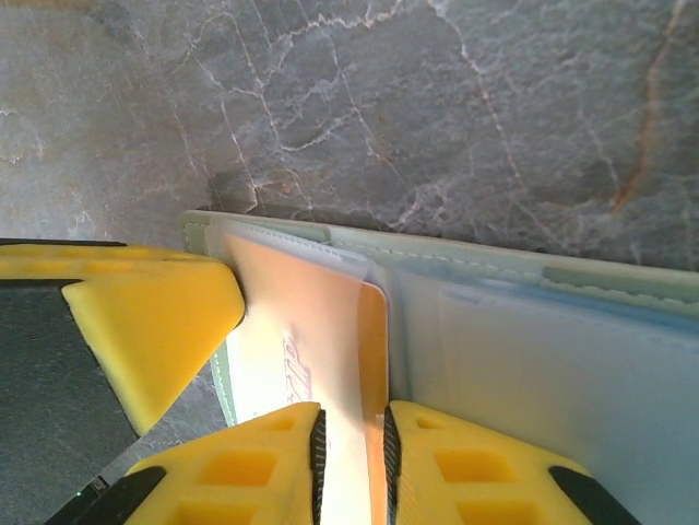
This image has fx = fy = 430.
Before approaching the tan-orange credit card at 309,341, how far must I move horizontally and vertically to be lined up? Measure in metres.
Left: 0.011 m; up: 0.010 m.

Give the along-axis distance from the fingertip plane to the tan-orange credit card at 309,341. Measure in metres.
0.015 m.

